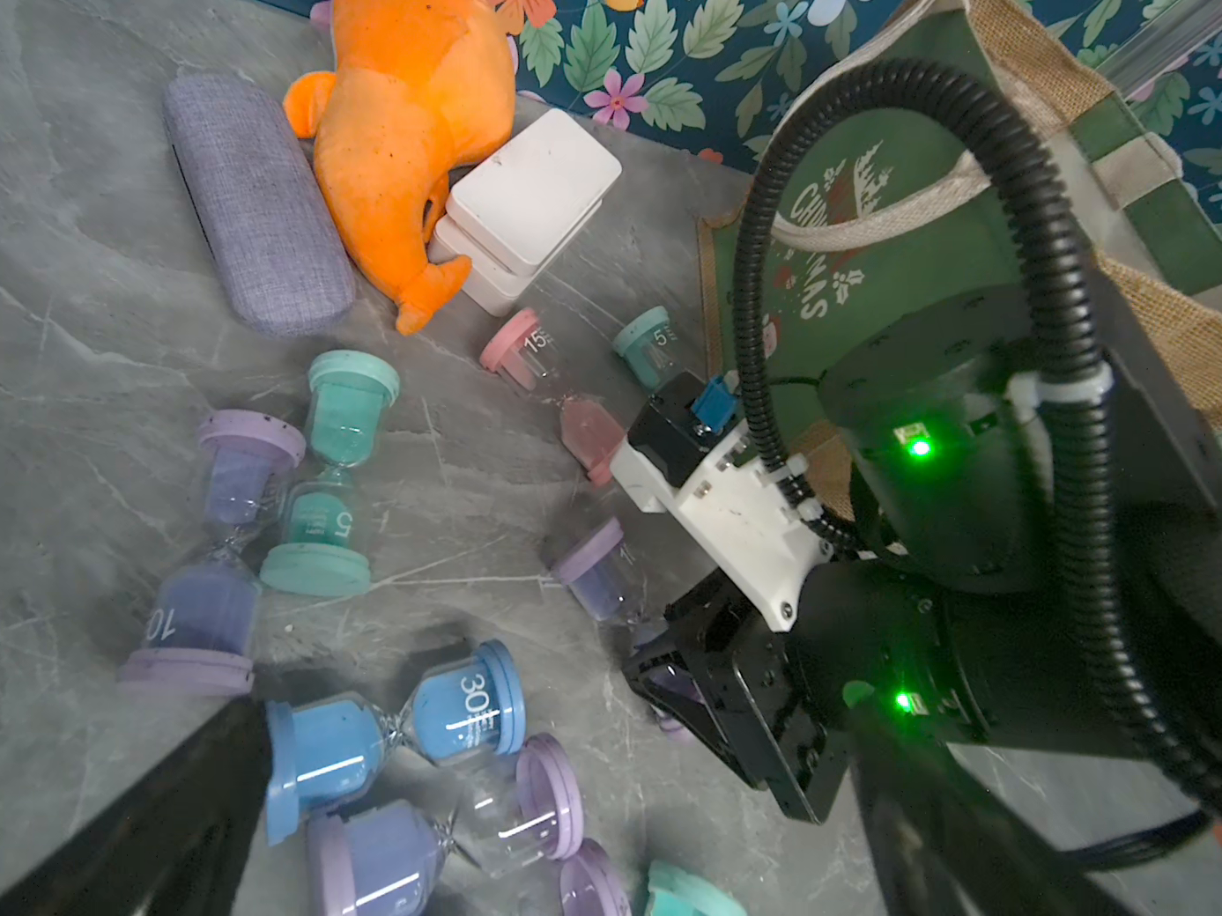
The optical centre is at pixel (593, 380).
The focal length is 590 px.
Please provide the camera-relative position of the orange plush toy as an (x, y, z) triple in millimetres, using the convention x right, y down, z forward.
(-89, -149, 336)
